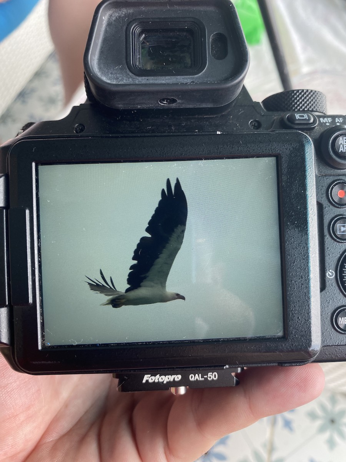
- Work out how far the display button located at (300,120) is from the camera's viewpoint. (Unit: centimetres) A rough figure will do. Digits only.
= 16
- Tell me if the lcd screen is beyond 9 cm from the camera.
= Yes.
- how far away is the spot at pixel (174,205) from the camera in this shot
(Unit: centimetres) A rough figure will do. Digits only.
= 15
